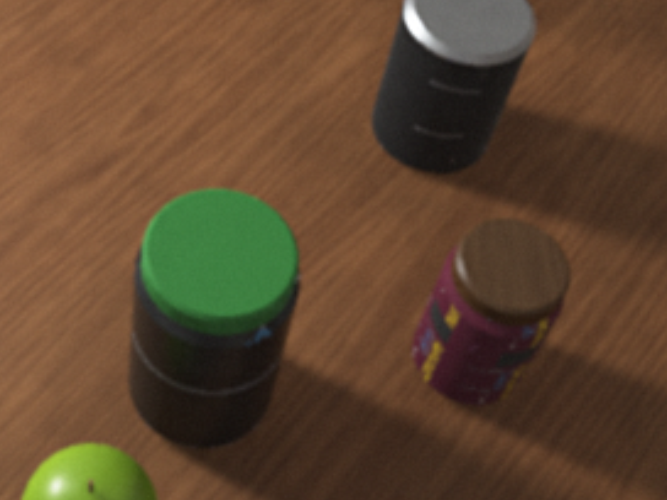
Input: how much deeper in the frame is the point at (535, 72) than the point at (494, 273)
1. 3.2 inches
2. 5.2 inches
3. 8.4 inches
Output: 3
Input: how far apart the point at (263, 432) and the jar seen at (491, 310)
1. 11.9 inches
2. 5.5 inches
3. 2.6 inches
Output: 2
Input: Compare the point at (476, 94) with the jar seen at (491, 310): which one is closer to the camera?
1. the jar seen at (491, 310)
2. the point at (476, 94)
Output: 1
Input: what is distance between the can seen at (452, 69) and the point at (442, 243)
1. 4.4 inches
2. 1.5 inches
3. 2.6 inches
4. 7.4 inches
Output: 1
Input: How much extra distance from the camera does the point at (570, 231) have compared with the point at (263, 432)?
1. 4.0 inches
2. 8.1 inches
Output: 1
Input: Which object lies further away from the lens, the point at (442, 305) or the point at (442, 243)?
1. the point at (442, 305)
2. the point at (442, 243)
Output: 2
